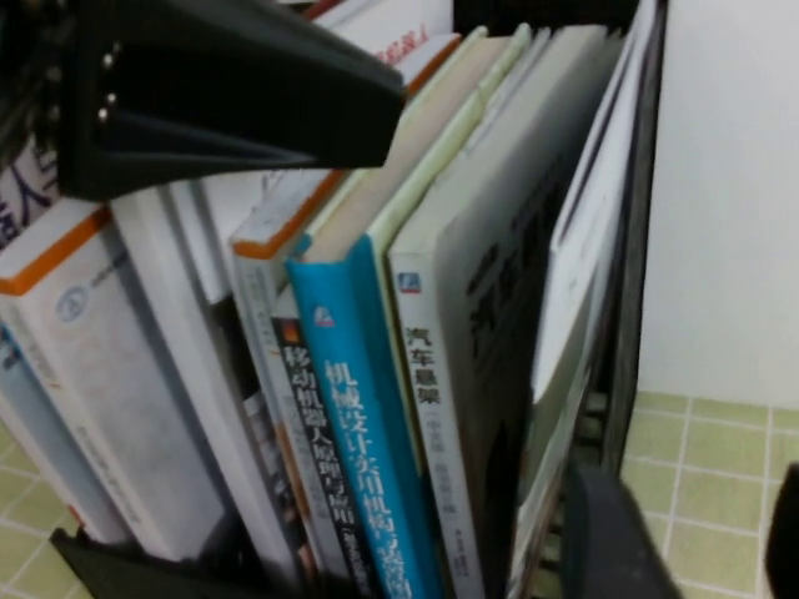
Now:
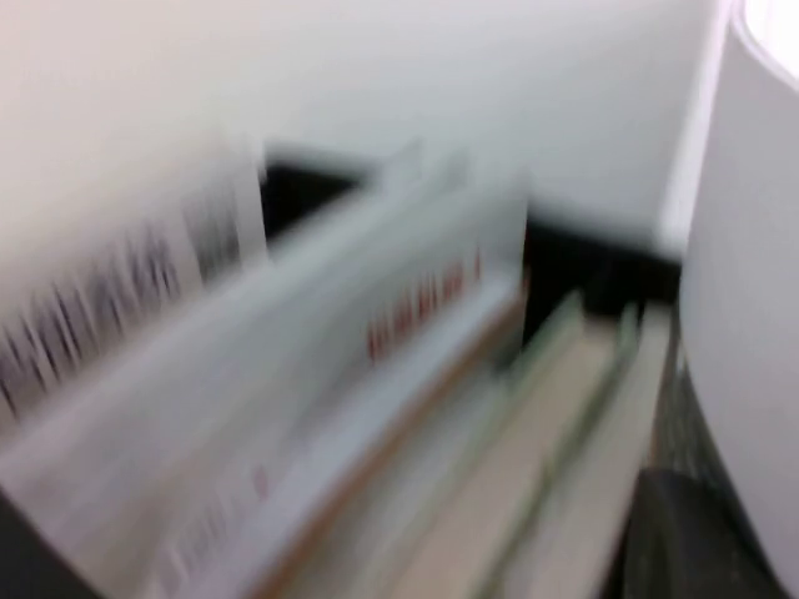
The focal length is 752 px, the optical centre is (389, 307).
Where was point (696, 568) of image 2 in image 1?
on the gripper
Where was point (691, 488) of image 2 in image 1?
on the gripper
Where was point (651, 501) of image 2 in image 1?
on the gripper
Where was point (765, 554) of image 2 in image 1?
on the gripper
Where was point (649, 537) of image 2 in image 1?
on the gripper
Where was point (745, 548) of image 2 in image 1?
on the gripper
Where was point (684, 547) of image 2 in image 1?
on the gripper
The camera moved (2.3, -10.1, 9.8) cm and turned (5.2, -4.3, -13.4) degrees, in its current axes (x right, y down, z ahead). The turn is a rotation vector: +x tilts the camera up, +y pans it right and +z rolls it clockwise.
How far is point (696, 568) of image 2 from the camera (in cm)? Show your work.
Match in image 1: it moves with the camera, so can't triangulate
Depth ~ 8.2 cm
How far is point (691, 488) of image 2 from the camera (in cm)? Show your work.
Match in image 1: it moves with the camera, so can't triangulate
Depth ~ 10.1 cm
